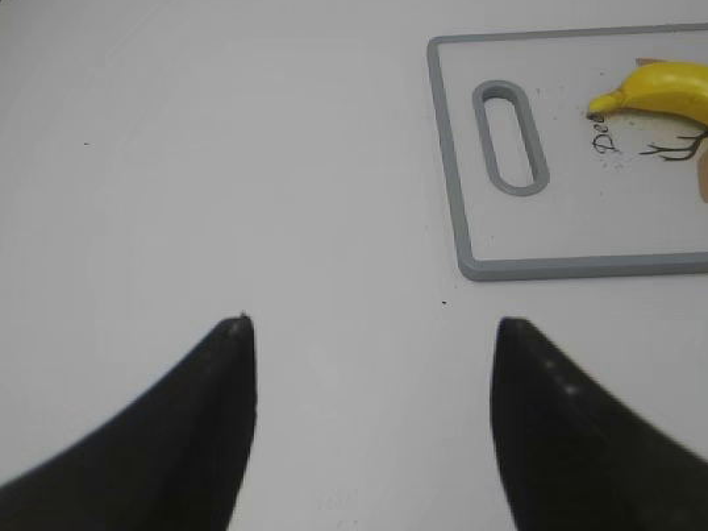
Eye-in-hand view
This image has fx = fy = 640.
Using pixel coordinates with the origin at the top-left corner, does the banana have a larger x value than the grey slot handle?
yes
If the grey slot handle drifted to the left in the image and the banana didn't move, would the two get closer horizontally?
no
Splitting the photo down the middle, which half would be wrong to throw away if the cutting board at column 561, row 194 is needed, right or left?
right
